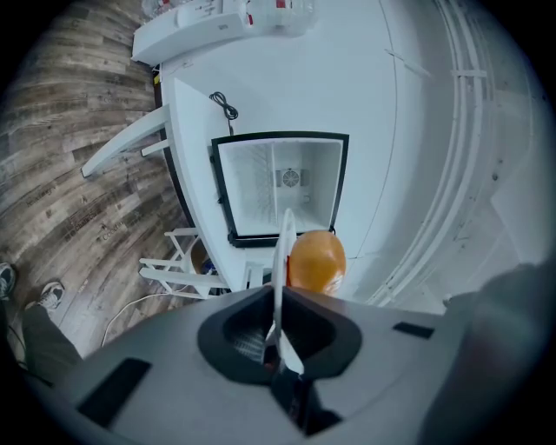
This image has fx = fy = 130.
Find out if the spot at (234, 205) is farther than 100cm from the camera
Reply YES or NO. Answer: NO.
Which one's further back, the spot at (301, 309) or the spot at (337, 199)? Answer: spot at (337, 199)
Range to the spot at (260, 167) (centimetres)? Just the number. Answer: 60.5
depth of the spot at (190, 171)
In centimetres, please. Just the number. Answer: 29.9
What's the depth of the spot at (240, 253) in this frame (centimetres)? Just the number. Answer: 71.7
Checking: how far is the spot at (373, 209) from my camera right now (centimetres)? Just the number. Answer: 128.8
